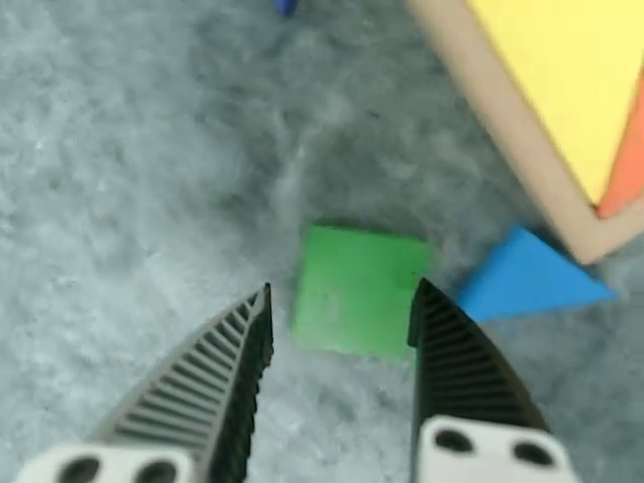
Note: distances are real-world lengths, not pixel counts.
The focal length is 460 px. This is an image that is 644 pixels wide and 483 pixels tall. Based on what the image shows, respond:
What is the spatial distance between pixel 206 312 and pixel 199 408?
7.0 cm

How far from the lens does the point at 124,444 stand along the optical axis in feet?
0.244

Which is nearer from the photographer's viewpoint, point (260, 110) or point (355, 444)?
point (260, 110)

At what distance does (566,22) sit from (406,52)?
3.8 centimetres

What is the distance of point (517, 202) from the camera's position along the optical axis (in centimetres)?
12.8

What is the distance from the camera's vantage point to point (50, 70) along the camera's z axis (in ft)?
0.432

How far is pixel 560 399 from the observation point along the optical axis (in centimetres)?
14.5

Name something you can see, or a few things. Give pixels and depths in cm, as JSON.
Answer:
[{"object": "green square", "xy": [357, 300], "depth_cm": 13.4}, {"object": "blue triangle", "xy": [527, 280], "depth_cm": 12.5}]

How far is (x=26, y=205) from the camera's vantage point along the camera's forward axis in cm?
14.3

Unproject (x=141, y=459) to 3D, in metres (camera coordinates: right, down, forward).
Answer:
(-0.026, 0.034, 0.070)

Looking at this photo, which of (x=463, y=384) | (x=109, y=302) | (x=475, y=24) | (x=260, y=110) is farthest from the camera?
(x=109, y=302)

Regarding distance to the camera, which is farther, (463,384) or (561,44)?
(561,44)

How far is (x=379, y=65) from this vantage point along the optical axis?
0.391ft

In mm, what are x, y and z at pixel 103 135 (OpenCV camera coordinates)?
(-62, -30, 136)

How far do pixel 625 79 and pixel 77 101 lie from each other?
14.7 cm

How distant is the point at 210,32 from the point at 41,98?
0.054 meters

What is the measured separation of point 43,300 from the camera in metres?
0.153

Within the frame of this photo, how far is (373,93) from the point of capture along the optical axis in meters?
0.121
